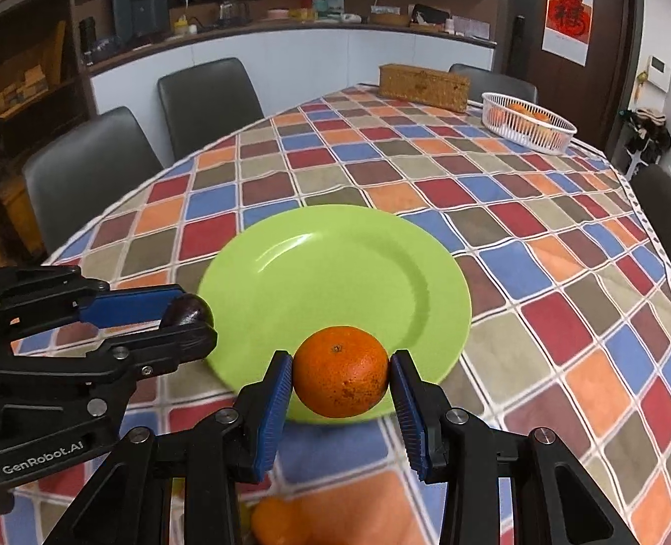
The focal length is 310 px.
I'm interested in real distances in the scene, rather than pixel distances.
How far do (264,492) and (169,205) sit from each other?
36.6cm

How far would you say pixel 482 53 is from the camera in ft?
4.071

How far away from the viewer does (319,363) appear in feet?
0.365

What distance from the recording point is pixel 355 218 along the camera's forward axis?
30.4 centimetres

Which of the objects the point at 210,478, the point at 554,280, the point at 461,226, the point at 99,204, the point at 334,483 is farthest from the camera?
the point at 99,204

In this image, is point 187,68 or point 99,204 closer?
point 99,204

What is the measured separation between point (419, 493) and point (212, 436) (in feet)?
0.474

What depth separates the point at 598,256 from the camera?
0.295m

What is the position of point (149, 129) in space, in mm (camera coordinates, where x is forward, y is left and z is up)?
(782, 605, 463)

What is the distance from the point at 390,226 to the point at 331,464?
218 mm

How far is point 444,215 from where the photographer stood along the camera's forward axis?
34.0 centimetres

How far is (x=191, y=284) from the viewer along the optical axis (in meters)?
0.267

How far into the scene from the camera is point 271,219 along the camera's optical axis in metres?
0.300

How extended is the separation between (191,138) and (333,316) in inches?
35.51

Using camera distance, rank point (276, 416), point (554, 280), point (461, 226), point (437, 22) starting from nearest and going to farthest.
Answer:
point (276, 416) < point (554, 280) < point (461, 226) < point (437, 22)

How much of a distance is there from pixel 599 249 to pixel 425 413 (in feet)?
1.355

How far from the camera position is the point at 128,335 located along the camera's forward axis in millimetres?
101

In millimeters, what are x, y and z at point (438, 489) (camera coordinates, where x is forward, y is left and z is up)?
(145, -62, -132)

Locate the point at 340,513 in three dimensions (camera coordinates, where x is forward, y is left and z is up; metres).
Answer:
(0.138, -0.002, -0.140)

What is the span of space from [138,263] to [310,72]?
149.2 cm

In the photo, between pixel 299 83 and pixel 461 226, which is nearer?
pixel 461 226

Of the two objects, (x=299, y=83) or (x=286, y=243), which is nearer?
(x=286, y=243)

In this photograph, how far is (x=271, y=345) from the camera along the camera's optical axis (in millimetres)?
217
